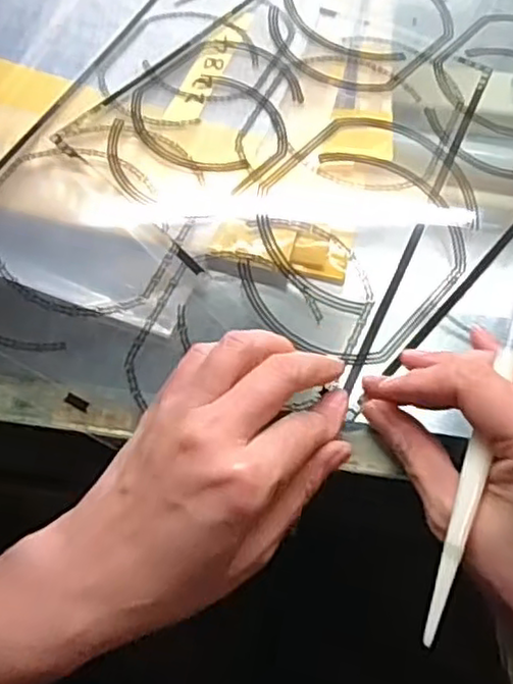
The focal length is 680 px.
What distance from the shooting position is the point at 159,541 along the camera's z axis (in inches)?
10.77

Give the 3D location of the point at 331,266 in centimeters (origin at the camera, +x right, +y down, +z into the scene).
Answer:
(4.0, -4.1, 36.1)

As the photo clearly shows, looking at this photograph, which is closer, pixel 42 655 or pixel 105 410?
pixel 42 655

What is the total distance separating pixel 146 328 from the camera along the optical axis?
13.55 inches

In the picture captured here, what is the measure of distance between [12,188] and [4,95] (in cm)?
7.6

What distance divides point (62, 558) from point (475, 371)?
17.6 centimetres

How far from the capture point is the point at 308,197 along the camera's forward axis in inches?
14.35

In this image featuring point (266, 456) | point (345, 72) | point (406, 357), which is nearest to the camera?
point (266, 456)

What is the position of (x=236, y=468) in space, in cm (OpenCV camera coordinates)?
(-0.8, 4.5, 26.8)

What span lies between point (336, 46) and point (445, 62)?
0.069 metres

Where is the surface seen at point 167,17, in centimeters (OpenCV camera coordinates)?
(-5.9, -21.5, 42.1)

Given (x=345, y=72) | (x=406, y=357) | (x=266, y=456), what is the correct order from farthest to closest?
(x=345, y=72) → (x=406, y=357) → (x=266, y=456)

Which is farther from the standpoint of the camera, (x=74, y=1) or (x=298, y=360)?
(x=74, y=1)

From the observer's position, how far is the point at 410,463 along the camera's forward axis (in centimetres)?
30.6

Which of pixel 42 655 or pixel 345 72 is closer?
pixel 42 655

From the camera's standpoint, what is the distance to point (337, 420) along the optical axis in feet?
1.056

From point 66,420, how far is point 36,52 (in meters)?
0.236

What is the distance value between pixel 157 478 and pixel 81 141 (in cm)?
20.0

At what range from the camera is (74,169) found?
14.57 inches

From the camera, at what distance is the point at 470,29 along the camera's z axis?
1.346 feet

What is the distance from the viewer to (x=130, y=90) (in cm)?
39.2

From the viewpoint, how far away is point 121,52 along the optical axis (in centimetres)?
40.7
